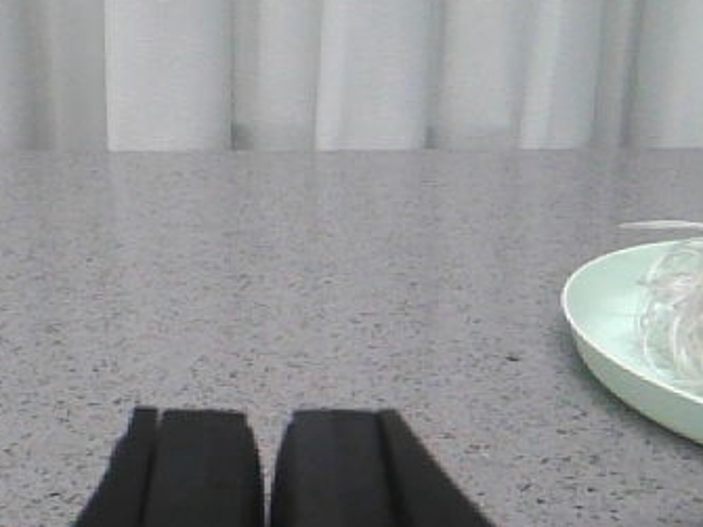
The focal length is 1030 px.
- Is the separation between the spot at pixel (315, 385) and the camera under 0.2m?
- no
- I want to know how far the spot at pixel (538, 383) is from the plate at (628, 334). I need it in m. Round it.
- 0.05m
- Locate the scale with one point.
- no scale in view
